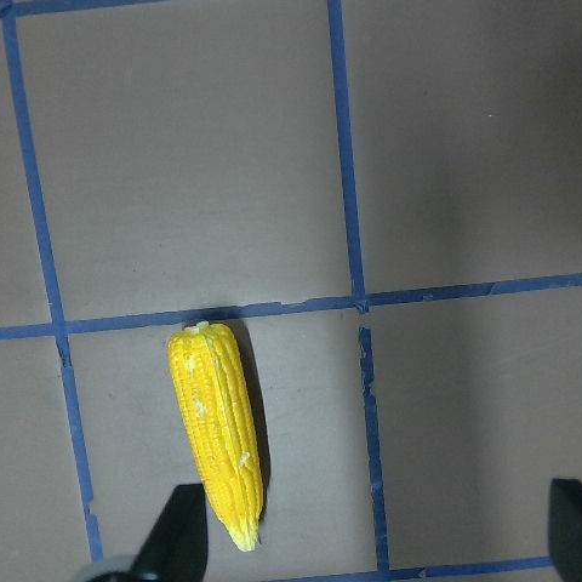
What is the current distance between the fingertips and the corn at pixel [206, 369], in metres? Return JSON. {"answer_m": 0.263}
